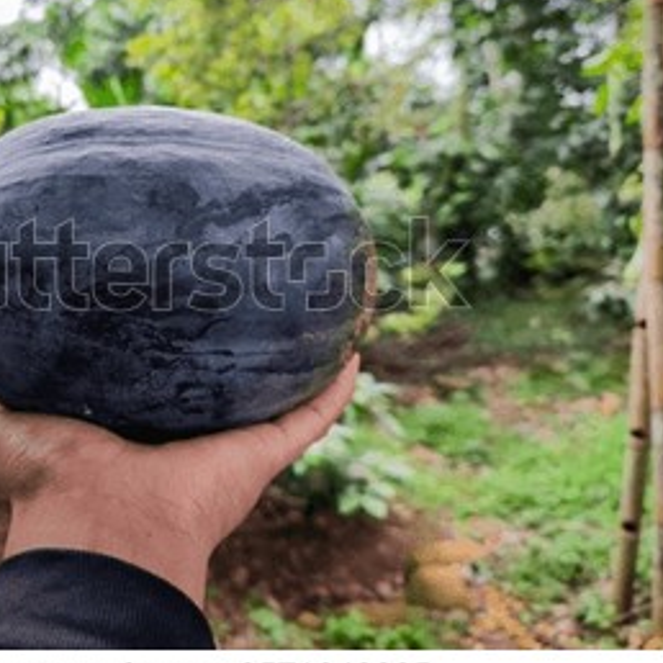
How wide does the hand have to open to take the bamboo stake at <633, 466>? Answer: 35 mm
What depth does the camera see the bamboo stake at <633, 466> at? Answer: 2094 mm
